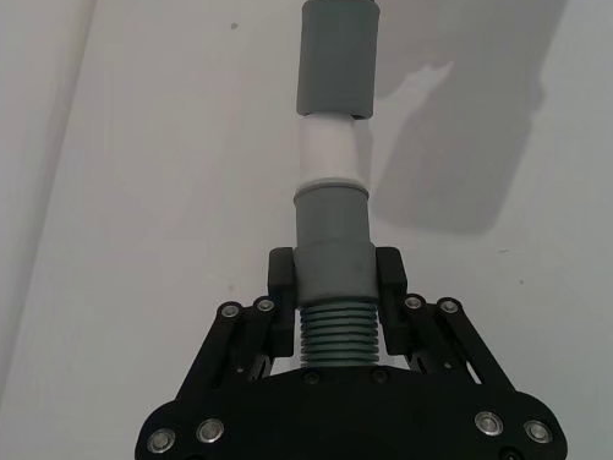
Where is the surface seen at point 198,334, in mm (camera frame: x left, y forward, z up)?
(44, 200, -43)

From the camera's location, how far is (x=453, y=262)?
0.162m

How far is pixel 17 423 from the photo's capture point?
22.9 cm

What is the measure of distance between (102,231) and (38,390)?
3.11 inches

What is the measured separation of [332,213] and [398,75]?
0.303 feet

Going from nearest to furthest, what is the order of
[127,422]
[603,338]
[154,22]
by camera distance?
[603,338] → [127,422] → [154,22]

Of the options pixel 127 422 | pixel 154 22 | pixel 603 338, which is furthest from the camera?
pixel 154 22

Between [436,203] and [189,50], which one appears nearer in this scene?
[436,203]

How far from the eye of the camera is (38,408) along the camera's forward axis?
22.5 centimetres

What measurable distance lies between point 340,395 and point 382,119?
0.418 ft

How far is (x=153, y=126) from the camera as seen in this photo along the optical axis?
0.834 ft

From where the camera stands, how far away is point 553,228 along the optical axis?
0.153 m

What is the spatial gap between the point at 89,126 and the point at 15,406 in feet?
0.495

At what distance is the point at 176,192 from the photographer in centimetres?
23.3

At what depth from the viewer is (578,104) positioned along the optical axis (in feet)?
0.537

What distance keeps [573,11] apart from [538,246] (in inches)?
3.83

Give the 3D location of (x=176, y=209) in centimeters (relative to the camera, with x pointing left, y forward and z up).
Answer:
(6.1, 22.9, 1.0)

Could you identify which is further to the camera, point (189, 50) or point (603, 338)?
point (189, 50)

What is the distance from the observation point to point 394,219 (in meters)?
0.177

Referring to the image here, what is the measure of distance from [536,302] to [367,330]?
58 mm

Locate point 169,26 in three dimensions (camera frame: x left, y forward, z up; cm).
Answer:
(8.0, 27.7, 11.9)

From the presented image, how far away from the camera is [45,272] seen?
0.254m
